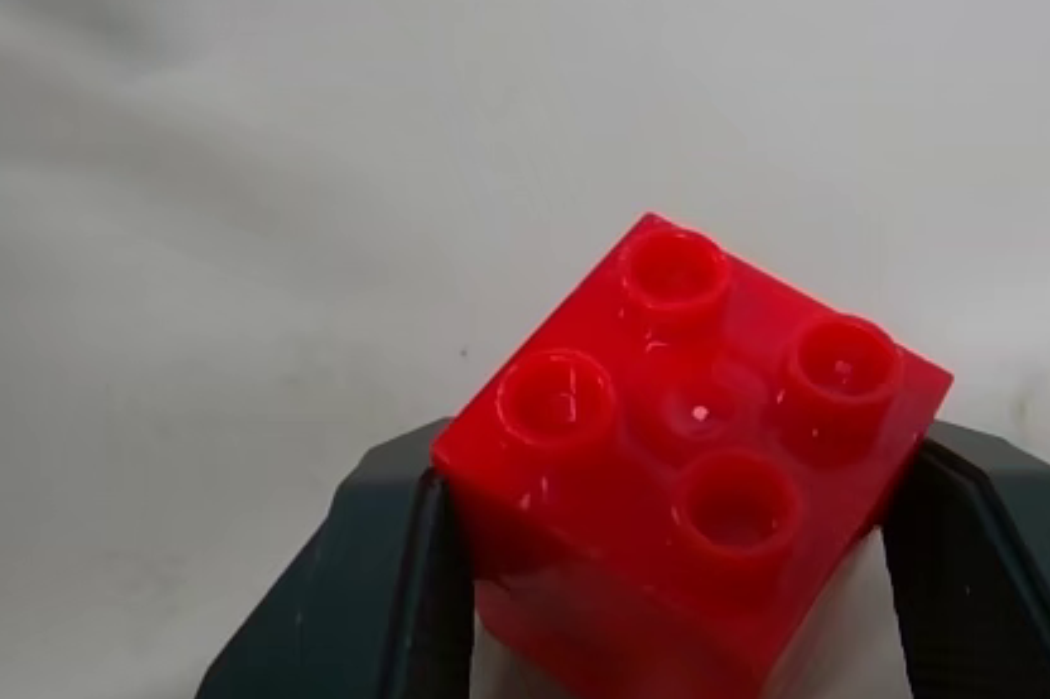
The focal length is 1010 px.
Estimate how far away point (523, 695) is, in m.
0.10
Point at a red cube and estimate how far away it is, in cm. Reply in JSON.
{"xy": [677, 458], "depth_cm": 8.1}
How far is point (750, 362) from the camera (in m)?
0.09
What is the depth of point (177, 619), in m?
0.11
